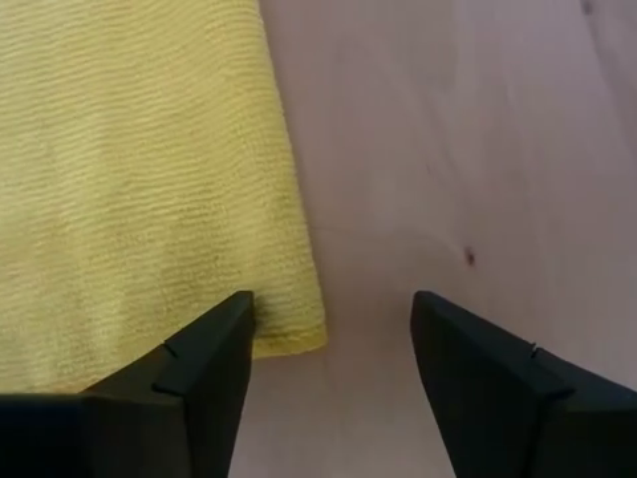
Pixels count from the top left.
sensor-to-point column 487, row 367 distance: 7.5 cm
point column 556, row 227 or point column 473, row 434 in front: Point column 473, row 434
point column 469, row 295 depth estimate: 11.8 cm
